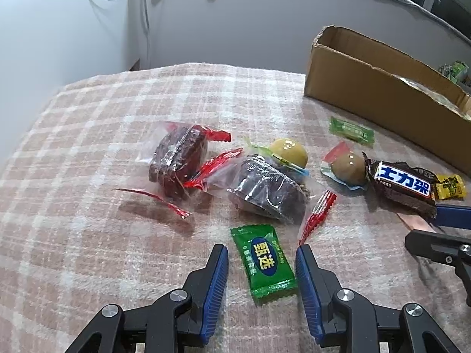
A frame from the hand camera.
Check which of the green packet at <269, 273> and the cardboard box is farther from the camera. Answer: the cardboard box
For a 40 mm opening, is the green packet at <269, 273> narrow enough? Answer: yes
